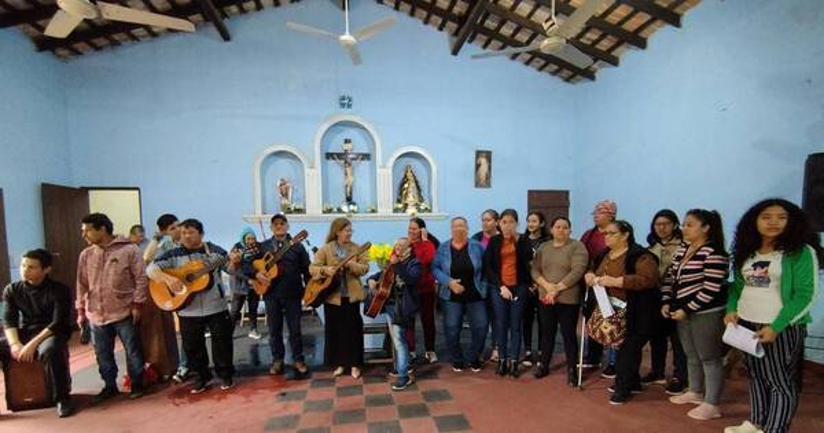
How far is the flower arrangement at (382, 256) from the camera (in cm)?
377.3
